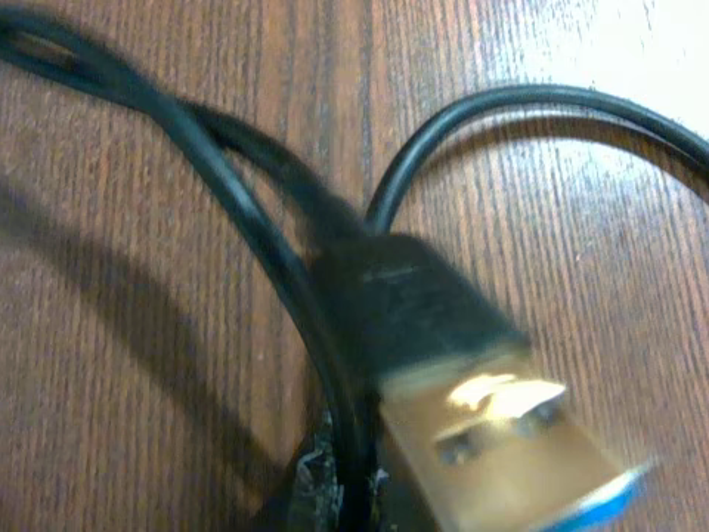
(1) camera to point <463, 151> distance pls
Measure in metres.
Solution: 0.117 metres.
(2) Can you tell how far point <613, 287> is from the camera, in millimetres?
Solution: 107 millimetres.
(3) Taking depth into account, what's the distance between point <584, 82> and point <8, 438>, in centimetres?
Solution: 16.0 centimetres.
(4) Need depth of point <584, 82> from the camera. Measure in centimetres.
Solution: 11.9 centimetres.
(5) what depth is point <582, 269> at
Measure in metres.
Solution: 0.109 metres.
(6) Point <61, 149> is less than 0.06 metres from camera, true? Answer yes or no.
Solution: No.
